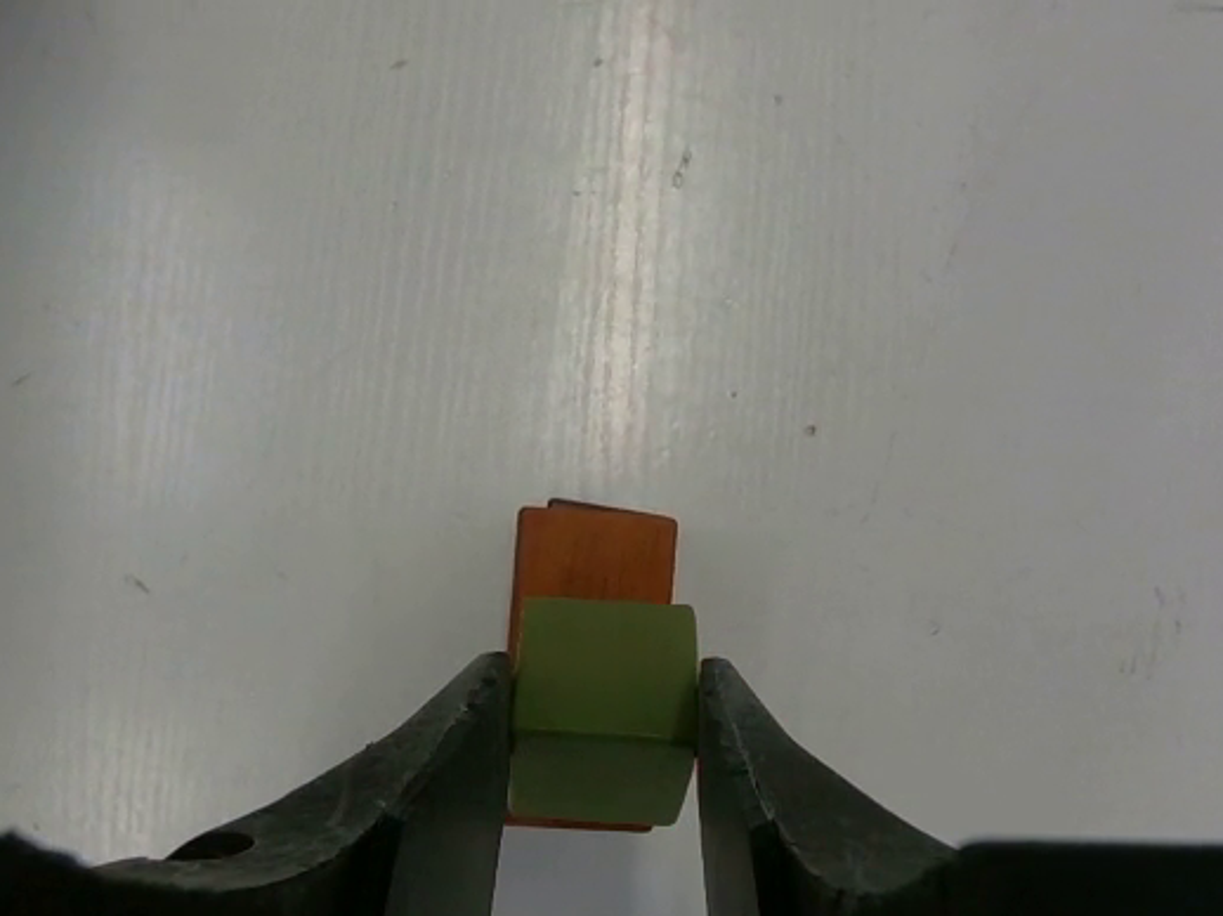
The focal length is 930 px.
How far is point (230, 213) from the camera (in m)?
0.234
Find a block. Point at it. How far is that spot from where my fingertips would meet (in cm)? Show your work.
Where the fingertips would meet: at (602, 679), depth ≈ 14.9 cm
Block: at (605, 683), depth ≈ 14.9 cm
Forward = object depth − fingertip depth = 14.9 − 14.9 = 0.0 cm
Right of the fingertips ≈ 0.0 cm
Down from the fingertips ≈ 0.1 cm
Distance = √(forward² + right² + down²) = √(0.0² + 0.0² + 0.1²) = 0.1 cm
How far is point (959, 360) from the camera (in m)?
0.252
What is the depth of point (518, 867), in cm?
24.8
